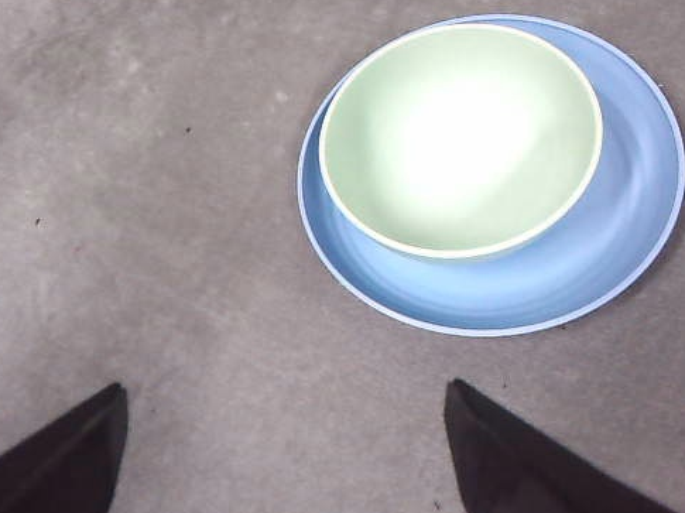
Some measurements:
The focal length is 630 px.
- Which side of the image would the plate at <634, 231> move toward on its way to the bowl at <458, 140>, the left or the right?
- left
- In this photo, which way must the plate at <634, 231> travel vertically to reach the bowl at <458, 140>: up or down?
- up
